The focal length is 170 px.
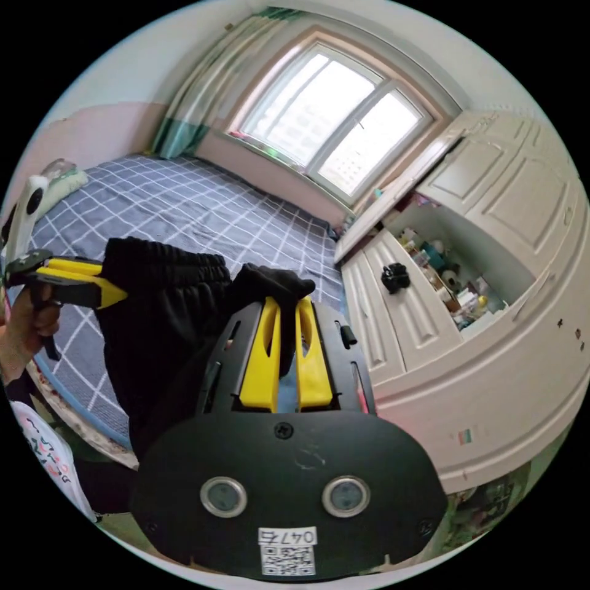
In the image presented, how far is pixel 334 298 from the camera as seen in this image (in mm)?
1071

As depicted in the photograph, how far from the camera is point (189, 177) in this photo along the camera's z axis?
101.1 centimetres

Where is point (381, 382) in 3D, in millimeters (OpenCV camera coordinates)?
(342, 335, 590)

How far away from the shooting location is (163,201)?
729mm

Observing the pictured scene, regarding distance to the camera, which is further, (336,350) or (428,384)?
(428,384)

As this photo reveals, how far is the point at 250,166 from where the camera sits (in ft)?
4.37

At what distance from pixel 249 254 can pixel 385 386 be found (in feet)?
2.97

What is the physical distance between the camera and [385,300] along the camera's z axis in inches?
31.17

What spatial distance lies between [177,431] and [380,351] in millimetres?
774

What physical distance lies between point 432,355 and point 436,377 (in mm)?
82

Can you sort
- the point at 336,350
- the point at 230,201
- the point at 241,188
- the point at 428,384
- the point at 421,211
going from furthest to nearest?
the point at 241,188 → the point at 230,201 → the point at 421,211 → the point at 428,384 → the point at 336,350

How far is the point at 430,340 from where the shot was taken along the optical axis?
0.50 m

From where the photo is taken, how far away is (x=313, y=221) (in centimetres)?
170.0

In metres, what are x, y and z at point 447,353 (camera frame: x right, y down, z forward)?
(0.493, 0.180, 0.416)

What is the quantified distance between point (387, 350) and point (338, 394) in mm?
714

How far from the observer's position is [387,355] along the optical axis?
0.63m

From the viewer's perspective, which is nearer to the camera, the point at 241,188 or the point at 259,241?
the point at 259,241

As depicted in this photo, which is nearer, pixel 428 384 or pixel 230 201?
pixel 428 384

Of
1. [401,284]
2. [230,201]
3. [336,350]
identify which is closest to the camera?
[336,350]

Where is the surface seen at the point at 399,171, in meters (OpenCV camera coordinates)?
(0.985, -1.208, 1.208)

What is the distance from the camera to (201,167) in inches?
47.40

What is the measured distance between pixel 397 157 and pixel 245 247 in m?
1.80

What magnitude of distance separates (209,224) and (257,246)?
0.31 m
